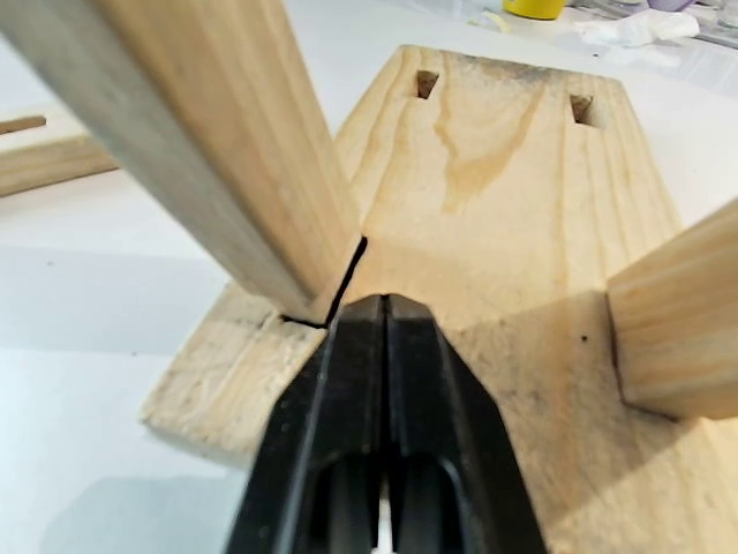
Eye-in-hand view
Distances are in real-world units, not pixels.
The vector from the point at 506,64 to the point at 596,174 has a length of 9.3 centimetres.
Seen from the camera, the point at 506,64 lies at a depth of 19.0 centimetres.
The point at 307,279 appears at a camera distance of 8.8 centimetres.
